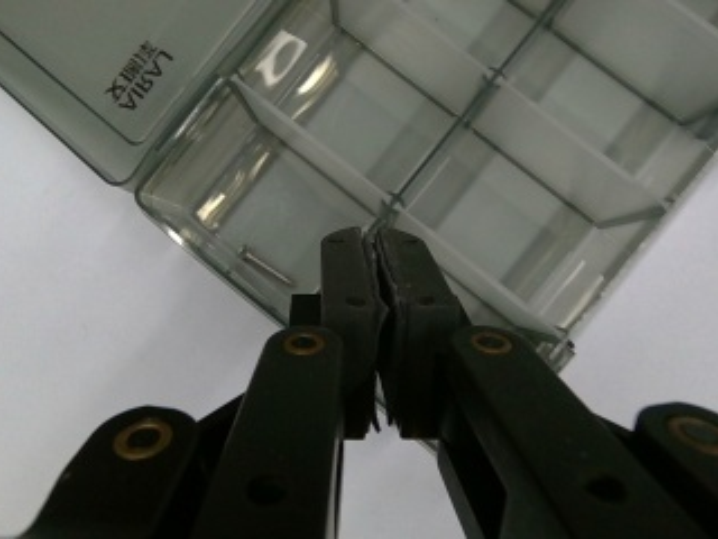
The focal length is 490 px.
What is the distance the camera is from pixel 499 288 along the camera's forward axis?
0.524ft

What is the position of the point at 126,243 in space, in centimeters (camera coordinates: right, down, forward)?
(-9.2, -1.0, 18.7)

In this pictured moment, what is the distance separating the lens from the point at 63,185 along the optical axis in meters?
0.189

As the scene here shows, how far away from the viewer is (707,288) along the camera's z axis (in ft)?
0.602

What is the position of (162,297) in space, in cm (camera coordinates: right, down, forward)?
(-7.7, 1.1, 18.7)

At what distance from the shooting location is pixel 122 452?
0.183 ft

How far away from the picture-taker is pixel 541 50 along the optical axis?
0.187 meters

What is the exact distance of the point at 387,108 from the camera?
187 mm

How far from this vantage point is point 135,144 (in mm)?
168

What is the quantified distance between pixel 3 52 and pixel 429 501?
23.8cm

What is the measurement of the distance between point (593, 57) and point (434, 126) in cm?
6.4

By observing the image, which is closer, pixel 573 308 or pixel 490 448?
pixel 490 448

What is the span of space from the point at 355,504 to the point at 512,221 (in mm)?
122

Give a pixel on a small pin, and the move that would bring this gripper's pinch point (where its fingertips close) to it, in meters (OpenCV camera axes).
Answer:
[265,266], offset (-0.040, -0.003, 0.072)

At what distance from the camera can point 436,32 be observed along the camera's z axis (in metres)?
0.148

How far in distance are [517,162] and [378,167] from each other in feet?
0.170

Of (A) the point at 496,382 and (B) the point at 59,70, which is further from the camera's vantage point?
(B) the point at 59,70
